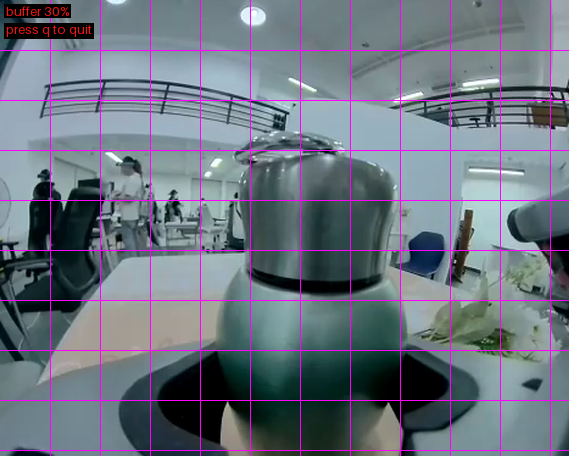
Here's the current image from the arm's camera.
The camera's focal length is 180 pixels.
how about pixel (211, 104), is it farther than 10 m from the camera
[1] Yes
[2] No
2
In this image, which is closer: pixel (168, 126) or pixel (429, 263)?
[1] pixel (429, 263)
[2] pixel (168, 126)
1
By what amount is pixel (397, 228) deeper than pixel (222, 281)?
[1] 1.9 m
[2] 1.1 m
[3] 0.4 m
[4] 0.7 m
1
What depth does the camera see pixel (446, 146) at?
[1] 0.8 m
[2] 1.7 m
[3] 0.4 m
2
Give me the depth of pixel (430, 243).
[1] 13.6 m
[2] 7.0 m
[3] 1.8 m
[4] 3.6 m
3
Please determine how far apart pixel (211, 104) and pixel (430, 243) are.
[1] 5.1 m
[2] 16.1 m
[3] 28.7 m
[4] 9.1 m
1
